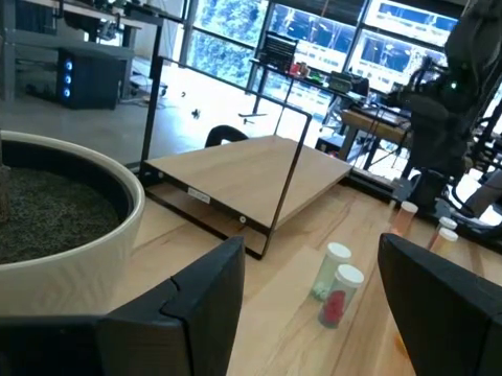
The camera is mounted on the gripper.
1. In the direction the gripper is pointing, how far off is the white cap seen at x=347, y=275?
about 7.1 in
2. Is the white cap seen at x=347, y=275 located on the left relative to the gripper in this image? Answer yes or no.
no
